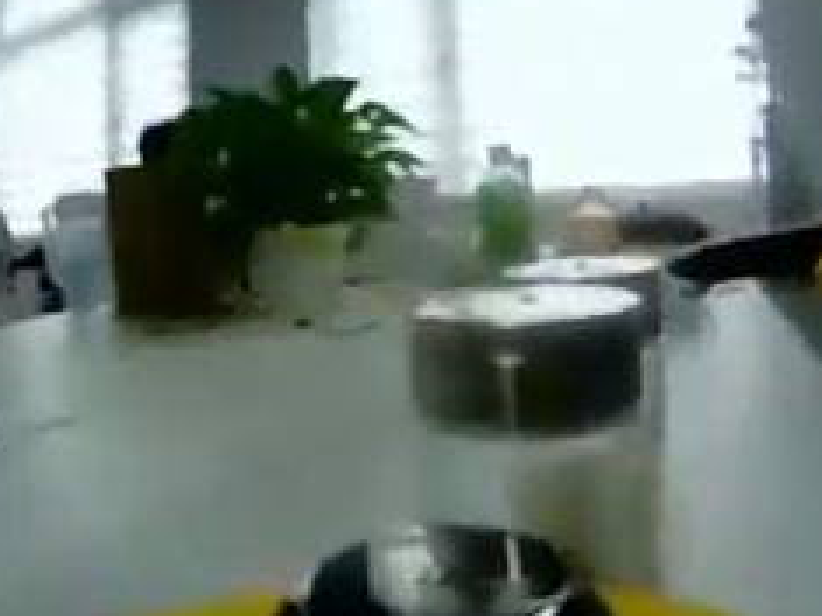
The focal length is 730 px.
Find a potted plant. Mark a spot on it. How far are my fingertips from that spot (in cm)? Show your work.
Where the fingertips would meet: at (434, 559), depth ≈ 12.4 cm
Potted plant: at (292, 162), depth ≈ 102.1 cm
Ahead = object depth − fingertip depth = 102.1 − 12.4 = 89.7 cm
Right of the fingertips ≈ -22.1 cm
Down from the fingertips ≈ -21.4 cm
Total distance = √(ahead² + right² + down²) = √(89.7² + (-22.1)² + (-21.4)²) = 94.8 cm
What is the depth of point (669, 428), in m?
0.443
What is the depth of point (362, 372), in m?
0.668
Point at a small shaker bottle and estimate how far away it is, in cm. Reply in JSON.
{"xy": [540, 446], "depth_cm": 15.1}
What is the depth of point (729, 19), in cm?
230.0
